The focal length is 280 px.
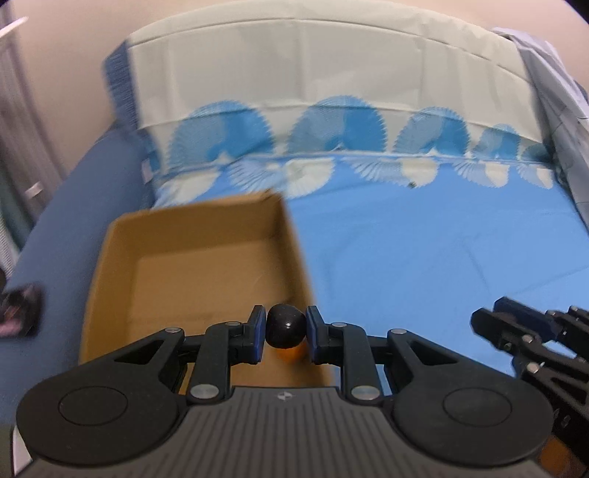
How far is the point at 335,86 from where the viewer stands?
569 millimetres

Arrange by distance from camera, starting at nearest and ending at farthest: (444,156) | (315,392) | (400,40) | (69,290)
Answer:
(315,392) < (69,290) < (400,40) < (444,156)

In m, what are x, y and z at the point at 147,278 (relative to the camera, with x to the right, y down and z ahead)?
(-0.242, 0.057, 0.431)

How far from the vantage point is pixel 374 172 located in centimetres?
64.0

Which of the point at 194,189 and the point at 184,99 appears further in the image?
the point at 194,189

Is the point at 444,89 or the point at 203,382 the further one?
the point at 444,89

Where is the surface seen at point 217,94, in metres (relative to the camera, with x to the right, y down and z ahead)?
(-0.162, -0.351, 0.552)

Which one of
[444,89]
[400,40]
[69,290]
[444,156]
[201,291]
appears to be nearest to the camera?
[69,290]

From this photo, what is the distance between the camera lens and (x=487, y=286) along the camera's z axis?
42.0cm

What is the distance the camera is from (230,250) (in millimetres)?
472

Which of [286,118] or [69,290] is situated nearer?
[69,290]

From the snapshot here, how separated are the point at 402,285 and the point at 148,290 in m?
0.434

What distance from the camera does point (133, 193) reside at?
521 millimetres

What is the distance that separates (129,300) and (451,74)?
36.51 inches

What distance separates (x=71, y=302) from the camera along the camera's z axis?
29.0cm

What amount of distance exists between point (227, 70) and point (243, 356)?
0.624m

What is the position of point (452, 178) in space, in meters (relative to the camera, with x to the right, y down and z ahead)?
(0.451, -0.185, 0.631)

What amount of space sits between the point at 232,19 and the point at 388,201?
552mm

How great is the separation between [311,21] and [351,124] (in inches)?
11.23

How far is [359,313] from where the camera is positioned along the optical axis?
1.367 feet

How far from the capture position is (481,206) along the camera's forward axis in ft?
1.841

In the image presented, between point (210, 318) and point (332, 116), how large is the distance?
0.534m

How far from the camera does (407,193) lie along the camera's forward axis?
1.946 feet
